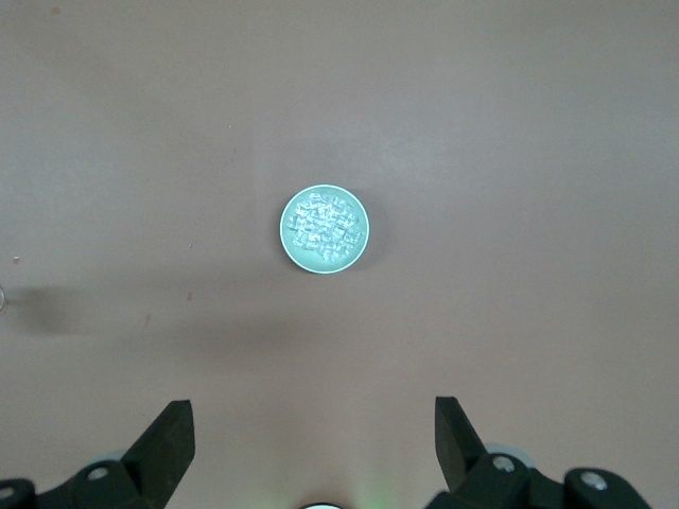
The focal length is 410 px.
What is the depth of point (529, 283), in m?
0.695
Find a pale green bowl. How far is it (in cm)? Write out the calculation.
Location: (310, 260)
Opposite edges: (280, 229), (368, 229)
Apparent size = 368 − 280 = 88 px
Real size ≈ 13.4 cm
Distance = focal length × real size / apparent size = 410 × 13.4 / 88 = 62.4 cm
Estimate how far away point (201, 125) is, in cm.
64.2
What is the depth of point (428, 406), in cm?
71.9
